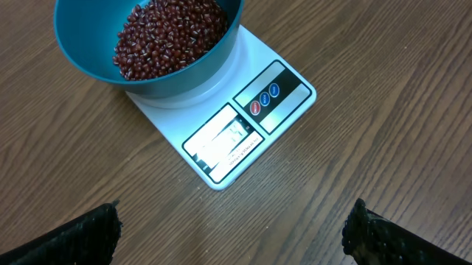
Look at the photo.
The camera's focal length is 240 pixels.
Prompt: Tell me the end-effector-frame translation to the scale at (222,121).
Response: In the end effector's own frame, reaching the scale at (222,121) takes a move of 1.5 cm left, 2.7 cm down and 15.9 cm forward.

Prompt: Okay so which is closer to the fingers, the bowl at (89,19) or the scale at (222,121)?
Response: Between the scale and the bowl, the end-of-arm tool is nearest to the scale.

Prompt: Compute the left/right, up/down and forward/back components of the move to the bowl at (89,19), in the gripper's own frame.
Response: The TCP reaches the bowl at (89,19) after a tool-frame translation of 14.5 cm left, 7.0 cm up and 18.8 cm forward.

